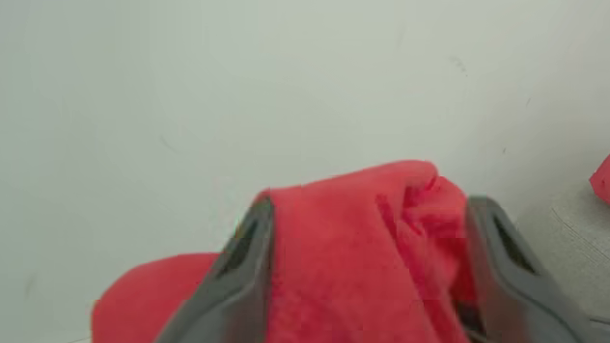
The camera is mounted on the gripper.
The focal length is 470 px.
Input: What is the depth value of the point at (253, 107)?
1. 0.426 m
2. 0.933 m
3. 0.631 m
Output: 3
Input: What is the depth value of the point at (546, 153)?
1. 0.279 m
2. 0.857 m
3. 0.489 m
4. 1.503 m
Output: 2
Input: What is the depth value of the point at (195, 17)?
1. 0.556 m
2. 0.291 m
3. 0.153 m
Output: 1
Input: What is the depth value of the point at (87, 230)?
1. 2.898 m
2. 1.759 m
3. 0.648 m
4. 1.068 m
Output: 3
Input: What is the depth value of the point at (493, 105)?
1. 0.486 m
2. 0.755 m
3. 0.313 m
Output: 2
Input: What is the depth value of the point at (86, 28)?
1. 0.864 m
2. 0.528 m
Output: 2
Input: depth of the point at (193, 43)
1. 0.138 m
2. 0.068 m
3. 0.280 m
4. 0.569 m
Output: 4
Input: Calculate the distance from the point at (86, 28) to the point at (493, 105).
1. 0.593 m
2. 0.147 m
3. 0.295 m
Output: 1
